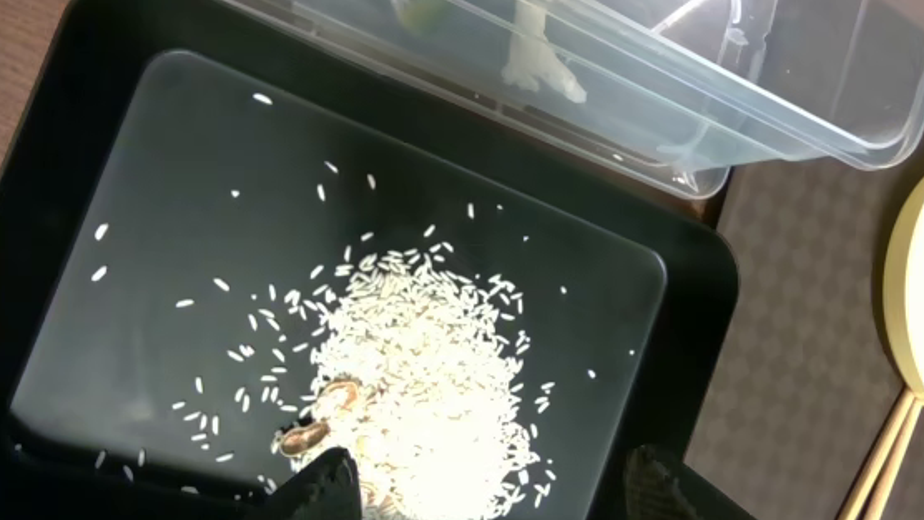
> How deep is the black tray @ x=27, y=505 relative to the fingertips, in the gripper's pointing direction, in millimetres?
about 60 millimeters
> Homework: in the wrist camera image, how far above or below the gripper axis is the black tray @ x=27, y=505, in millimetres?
down: 77 millimeters
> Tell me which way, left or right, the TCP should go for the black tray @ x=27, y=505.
left
